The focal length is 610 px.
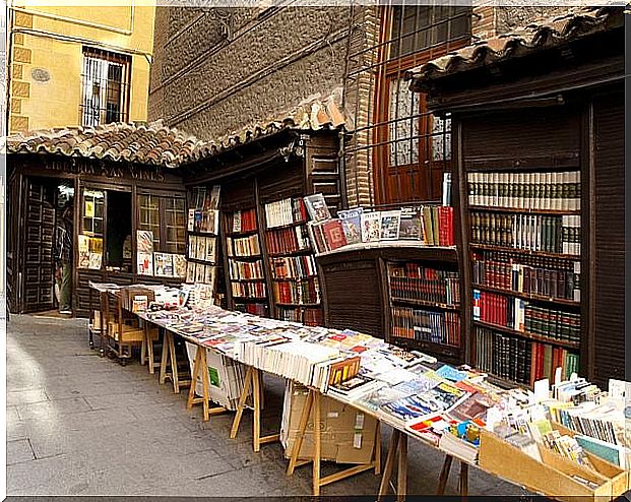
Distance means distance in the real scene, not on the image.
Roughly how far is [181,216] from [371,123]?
176 inches

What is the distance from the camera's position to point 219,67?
9984 millimetres

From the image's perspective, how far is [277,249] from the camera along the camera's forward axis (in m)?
7.46

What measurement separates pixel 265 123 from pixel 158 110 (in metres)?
6.77

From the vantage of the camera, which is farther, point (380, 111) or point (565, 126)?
point (380, 111)

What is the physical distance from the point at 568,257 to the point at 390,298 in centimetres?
202

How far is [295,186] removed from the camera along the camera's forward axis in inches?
267

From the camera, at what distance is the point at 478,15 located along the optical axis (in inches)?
210

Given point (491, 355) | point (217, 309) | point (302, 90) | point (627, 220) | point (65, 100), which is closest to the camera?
point (627, 220)

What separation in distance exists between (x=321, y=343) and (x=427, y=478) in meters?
0.98

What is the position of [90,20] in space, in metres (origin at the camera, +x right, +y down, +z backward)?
(-4.60, -4.71, -12.52)

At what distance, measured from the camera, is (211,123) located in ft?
33.4

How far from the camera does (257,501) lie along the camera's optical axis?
317cm

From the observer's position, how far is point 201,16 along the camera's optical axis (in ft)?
35.5

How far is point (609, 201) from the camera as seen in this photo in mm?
3803

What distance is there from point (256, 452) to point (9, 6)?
36.1 ft

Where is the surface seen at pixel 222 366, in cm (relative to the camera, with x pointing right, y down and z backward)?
(-68, 84, -446)

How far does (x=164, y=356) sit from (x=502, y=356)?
117 inches

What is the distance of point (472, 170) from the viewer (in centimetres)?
469

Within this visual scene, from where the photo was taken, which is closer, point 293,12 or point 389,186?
point 389,186

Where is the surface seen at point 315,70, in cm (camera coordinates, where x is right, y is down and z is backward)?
(0, -216, -732)

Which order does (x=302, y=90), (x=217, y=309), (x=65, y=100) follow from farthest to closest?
(x=65, y=100)
(x=302, y=90)
(x=217, y=309)
